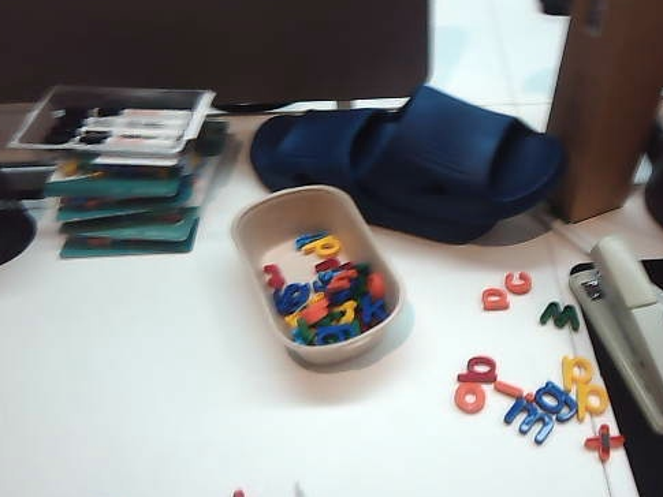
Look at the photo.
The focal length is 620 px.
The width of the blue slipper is 0.137 m.
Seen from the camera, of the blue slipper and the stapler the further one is the blue slipper.
